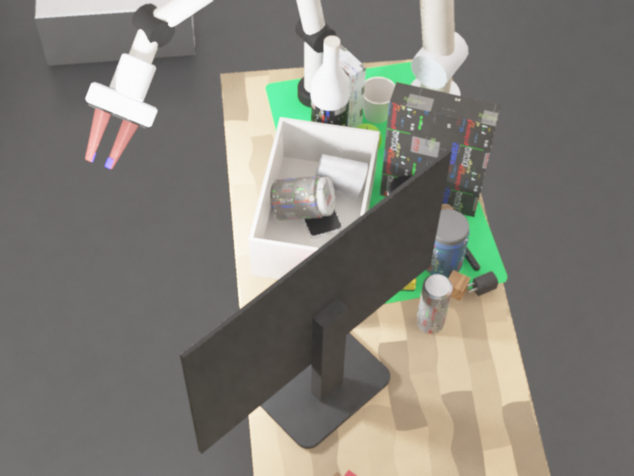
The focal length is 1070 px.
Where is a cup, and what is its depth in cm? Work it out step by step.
Pixel: (343, 174)
Edge pixels: (317, 167), (363, 182)
Size in pixels = √((363 − 317)² + (182 − 167)²) = 48 px
Physical size ≈ 9.5 cm
Depth = focal length × physical size ÷ size in pixels = 1070 × 9.5 ÷ 48 = 211.8 cm
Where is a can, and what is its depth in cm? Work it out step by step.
Pixel: (433, 303)
Edge pixels: (420, 301), (447, 307)
Size in pixels = √((447 − 420)² + (307 − 301)²) = 28 px
Physical size ≈ 4.9 cm
Depth = focal length × physical size ÷ size in pixels = 1070 × 4.9 ÷ 28 = 187.2 cm
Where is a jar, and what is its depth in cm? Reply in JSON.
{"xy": [449, 243], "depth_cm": 197.5}
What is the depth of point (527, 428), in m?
1.902
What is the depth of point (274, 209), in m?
2.085
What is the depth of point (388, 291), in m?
1.878
